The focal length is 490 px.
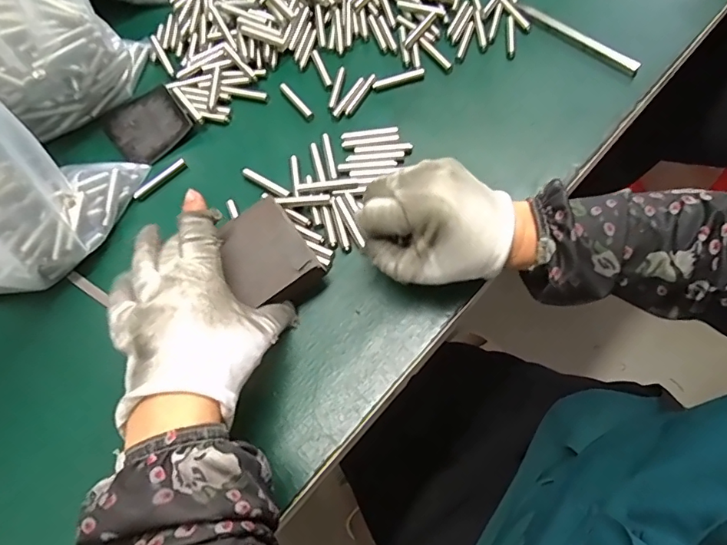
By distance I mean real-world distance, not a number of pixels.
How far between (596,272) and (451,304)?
10.2 centimetres

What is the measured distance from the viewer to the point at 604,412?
16.73 inches

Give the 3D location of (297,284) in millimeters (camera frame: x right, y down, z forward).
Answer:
(-44, 8, 351)

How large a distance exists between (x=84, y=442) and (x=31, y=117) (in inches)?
10.62

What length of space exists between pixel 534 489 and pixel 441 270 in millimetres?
237

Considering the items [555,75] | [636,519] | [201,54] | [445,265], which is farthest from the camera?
[201,54]

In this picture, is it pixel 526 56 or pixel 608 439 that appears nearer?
pixel 608 439

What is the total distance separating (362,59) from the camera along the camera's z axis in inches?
18.37

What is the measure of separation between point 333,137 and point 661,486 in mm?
345

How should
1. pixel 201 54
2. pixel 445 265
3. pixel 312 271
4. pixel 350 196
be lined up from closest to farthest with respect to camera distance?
1. pixel 445 265
2. pixel 312 271
3. pixel 350 196
4. pixel 201 54

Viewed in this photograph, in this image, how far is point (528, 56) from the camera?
0.441 meters

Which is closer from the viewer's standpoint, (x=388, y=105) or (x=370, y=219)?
(x=370, y=219)

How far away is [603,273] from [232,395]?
239mm

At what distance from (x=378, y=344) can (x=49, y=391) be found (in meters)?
0.235

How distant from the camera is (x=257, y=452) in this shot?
11.00 inches

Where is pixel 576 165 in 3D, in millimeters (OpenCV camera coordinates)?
(177, -89, 384)

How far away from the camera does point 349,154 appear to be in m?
0.413

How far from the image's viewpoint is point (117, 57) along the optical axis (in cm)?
46.0

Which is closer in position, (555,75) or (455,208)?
(455,208)

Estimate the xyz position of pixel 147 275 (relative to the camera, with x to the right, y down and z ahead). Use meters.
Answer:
(-0.137, 0.001, 0.338)

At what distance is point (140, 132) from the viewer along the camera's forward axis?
1.521 feet

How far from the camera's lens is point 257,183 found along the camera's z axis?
0.416 m

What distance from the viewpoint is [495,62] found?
44.5cm
